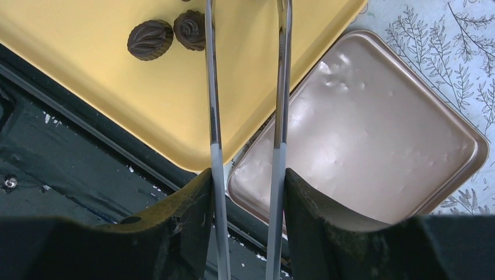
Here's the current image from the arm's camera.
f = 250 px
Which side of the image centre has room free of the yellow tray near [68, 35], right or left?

Right.

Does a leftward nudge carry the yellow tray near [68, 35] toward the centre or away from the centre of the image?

Away from the centre.

